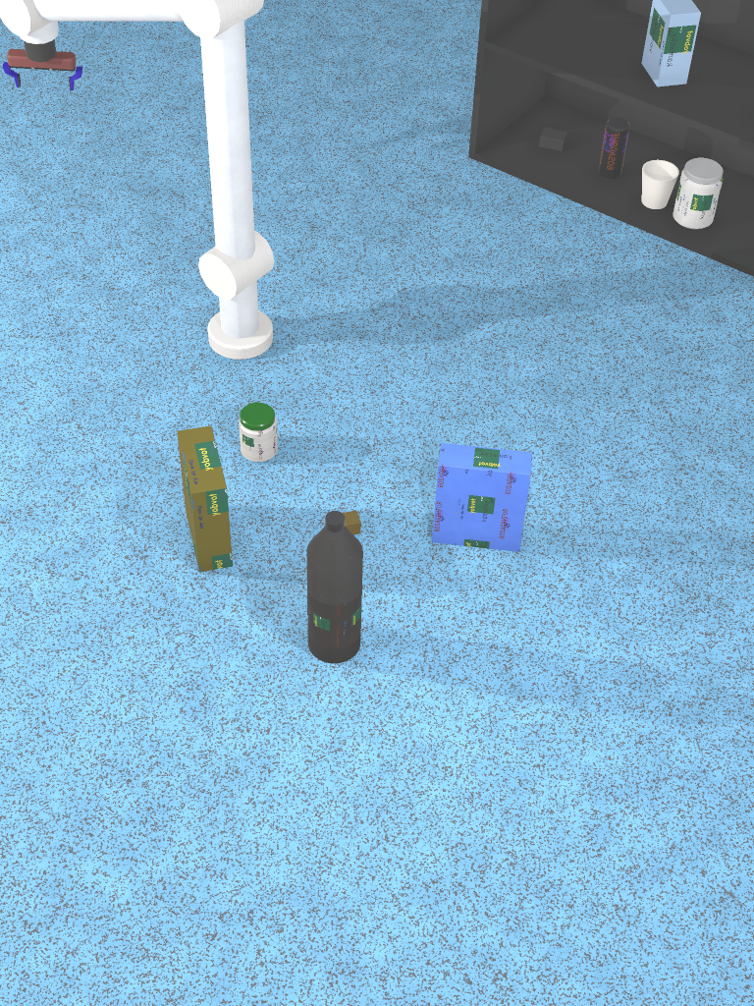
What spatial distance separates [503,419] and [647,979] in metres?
1.13

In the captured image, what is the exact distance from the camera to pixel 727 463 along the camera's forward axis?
2.72 metres

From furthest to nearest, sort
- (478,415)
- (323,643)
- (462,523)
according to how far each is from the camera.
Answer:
1. (478,415)
2. (462,523)
3. (323,643)

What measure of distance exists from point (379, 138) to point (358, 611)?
4.981ft

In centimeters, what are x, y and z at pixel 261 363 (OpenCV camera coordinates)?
(-23.0, -27.7, 287.1)

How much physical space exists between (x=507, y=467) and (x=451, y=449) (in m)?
0.10

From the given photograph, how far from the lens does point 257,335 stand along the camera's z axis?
9.437ft

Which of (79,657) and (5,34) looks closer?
(79,657)

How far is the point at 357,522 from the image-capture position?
255.1 centimetres

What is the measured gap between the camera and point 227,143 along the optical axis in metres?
2.54

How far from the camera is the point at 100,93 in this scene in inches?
138.55

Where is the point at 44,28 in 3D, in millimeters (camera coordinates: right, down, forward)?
(-625, -890, 2705)

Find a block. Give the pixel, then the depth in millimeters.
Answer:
(352, 522), 2551 millimeters

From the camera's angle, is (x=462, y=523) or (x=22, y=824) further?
(x=462, y=523)

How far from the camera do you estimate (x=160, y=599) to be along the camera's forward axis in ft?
8.07

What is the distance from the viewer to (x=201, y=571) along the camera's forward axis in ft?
8.21

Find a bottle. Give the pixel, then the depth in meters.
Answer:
(334,591), 2.241 meters

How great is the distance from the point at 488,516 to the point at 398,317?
0.65 meters

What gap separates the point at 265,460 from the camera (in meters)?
2.68
